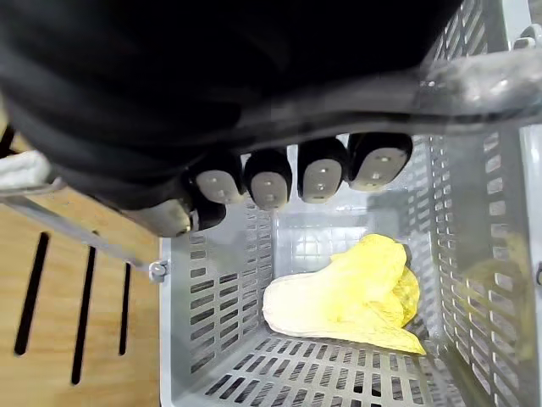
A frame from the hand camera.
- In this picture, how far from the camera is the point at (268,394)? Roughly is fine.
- 22 centimeters.
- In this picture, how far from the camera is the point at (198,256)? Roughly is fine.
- 25 centimeters.
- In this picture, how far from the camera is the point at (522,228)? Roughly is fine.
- 11 centimeters.
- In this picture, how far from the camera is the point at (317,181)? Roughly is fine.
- 9 centimeters.
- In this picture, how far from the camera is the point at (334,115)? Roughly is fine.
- 6 centimeters.
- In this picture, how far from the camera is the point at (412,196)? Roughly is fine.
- 30 centimeters.
